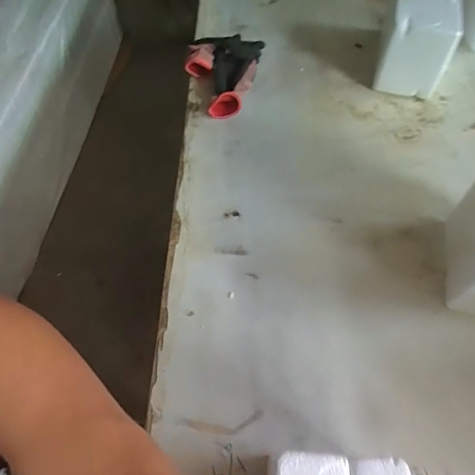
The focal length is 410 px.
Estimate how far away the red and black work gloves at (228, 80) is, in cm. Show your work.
Endpoints: (226, 36), (226, 118)
Real span ≈ 15.4 cm
Span in the image = 118 − 36 = 82 px
Depth = focal length × real span / span in the image = 410 × 15.4 / 82 = 77.0 cm
